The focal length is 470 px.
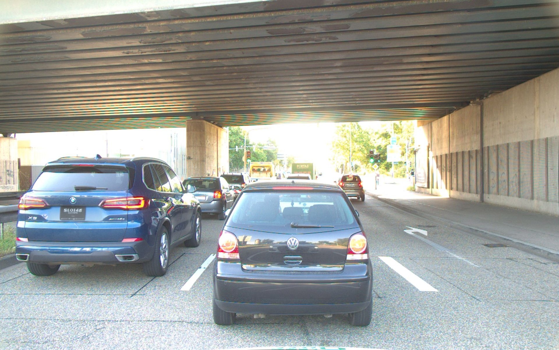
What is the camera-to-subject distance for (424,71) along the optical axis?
57.4ft

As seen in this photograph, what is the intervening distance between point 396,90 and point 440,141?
29.0 ft

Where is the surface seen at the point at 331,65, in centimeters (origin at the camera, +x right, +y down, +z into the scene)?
(164, -352, 1625)

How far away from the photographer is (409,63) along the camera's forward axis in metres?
16.4

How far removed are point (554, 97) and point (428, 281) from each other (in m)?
11.2

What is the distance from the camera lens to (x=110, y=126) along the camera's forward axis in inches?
1456

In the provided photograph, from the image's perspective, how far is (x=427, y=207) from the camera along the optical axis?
20.2 meters

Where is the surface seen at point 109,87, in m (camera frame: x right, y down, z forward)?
(-7.45, -3.45, 20.04)

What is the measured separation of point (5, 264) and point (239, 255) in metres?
5.22

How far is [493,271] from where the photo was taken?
771cm

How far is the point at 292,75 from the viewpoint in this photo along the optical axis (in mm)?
18381

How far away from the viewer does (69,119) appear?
33.0 metres

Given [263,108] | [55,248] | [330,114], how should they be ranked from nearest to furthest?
1. [55,248]
2. [263,108]
3. [330,114]

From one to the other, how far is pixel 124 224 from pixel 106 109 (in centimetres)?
2256

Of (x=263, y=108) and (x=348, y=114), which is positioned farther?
(x=348, y=114)

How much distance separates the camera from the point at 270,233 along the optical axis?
4.36 meters

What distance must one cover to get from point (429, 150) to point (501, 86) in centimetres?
1138

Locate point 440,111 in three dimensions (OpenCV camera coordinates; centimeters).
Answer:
(987, -366, 2969)

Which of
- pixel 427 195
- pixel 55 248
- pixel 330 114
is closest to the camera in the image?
pixel 55 248

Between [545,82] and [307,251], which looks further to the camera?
[545,82]

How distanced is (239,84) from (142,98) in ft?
19.9

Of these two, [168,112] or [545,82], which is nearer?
[545,82]

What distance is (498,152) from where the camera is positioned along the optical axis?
778 inches
